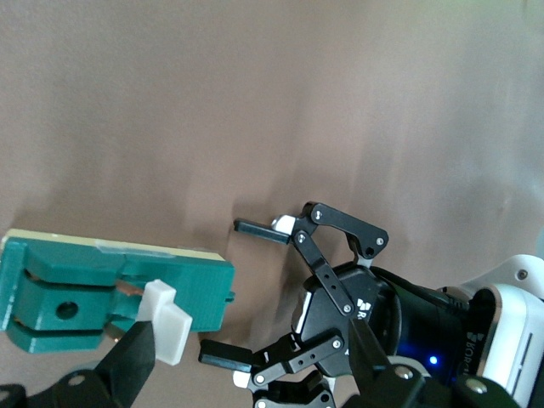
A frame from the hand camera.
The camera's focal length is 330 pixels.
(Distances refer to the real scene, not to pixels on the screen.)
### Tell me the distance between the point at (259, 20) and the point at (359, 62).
0.099 m

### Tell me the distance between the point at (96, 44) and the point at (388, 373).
0.208 m

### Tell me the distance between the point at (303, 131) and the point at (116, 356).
0.200 m

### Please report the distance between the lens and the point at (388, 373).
0.104 m

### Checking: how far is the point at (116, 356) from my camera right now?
0.118 m

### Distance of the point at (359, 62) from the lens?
0.279 m

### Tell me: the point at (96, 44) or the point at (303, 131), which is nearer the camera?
The point at (96, 44)

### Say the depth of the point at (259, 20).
0.225 m

